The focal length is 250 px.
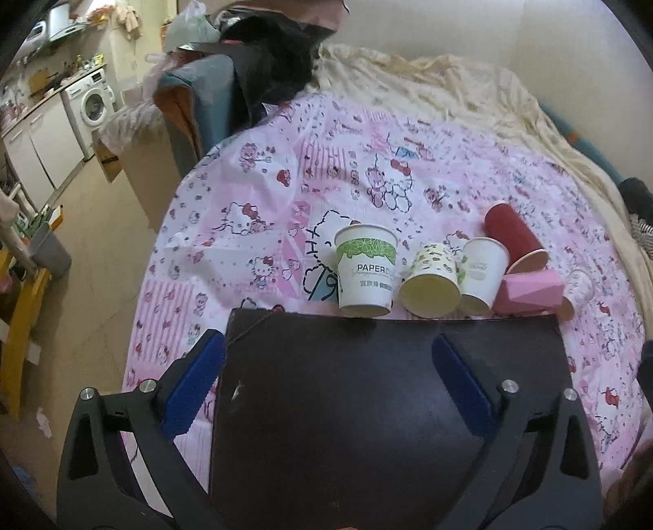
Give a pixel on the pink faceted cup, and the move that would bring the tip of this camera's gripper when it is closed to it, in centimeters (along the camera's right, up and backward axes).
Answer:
(528, 292), offset (27.3, -0.7, -13.0)

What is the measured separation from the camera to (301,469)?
0.167 meters

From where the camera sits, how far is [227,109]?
0.368 metres

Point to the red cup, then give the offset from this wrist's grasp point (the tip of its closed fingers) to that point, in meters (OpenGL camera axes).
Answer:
[515, 239], offset (0.288, 0.069, -0.177)

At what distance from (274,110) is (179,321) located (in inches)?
16.79

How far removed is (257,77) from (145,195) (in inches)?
20.00

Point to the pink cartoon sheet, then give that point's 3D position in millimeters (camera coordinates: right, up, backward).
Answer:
(285, 171), at (-68, 143, -379)

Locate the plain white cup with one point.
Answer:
(483, 277)

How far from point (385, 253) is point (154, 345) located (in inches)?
10.87

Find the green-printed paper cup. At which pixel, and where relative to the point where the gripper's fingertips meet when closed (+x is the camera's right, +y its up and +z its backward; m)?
[366,270], offset (0.037, 0.026, -0.109)

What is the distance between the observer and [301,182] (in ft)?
1.294

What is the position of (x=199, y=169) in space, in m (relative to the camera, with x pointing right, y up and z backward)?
(-0.189, 0.135, -0.318)

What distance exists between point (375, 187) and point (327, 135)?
0.173 meters

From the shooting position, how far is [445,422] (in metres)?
0.201

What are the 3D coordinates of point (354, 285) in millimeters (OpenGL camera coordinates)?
(25, -23, -237)

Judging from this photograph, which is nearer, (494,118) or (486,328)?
(486,328)

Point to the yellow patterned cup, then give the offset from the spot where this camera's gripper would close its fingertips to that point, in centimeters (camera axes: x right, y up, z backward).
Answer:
(430,281), offset (10.7, 1.4, -11.6)

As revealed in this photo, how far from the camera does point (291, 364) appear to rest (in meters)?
0.229

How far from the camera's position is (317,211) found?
13.83 inches

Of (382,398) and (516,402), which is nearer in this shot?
(516,402)

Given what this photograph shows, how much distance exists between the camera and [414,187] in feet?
1.403

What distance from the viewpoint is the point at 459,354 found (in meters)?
0.084

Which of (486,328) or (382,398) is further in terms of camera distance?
(486,328)
